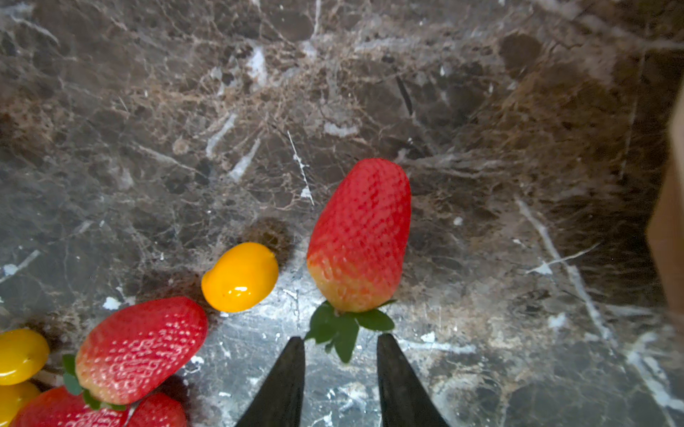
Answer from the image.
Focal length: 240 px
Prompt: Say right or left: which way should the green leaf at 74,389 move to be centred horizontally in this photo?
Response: right

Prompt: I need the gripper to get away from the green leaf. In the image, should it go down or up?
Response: up

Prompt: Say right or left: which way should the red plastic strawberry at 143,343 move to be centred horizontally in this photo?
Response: right

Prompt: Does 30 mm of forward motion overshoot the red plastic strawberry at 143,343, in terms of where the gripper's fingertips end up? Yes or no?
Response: yes

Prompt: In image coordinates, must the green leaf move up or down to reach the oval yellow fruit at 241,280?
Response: up

